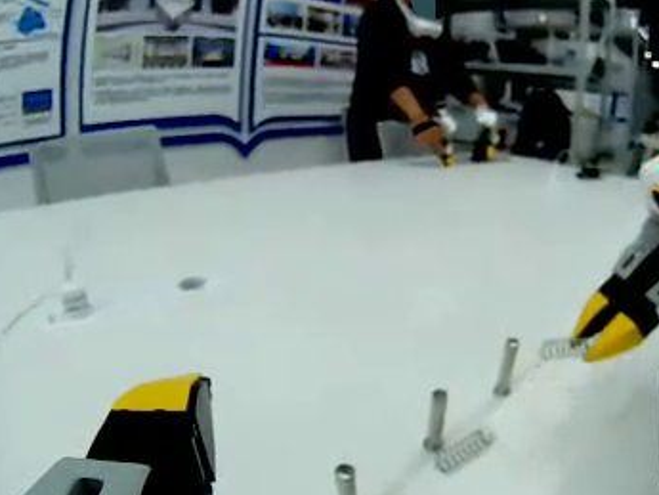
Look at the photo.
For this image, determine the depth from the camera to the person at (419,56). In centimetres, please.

Approx. 137.7 centimetres

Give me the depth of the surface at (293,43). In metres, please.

Approx. 2.272 metres

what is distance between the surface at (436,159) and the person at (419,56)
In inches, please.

Approx. 16.3 inches

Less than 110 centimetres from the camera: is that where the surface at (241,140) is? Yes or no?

No

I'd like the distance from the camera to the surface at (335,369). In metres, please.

Approx. 0.386 metres

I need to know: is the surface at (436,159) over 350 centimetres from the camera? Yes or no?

No

